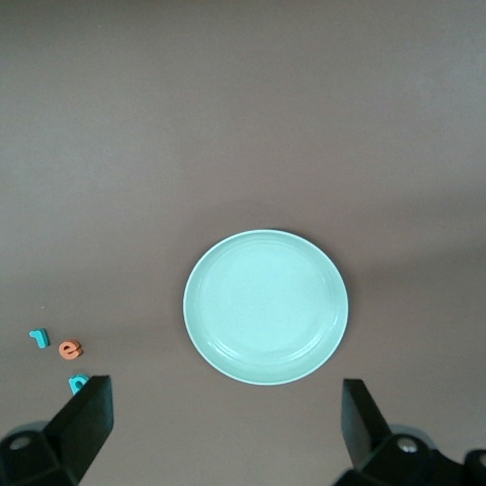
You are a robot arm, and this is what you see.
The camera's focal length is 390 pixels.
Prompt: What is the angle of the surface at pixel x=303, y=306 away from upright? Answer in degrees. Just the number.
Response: 87

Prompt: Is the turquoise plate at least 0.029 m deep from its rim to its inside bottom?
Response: No.

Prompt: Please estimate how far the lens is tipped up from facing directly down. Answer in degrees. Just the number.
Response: 13

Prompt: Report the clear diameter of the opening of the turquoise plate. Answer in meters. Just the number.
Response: 0.187

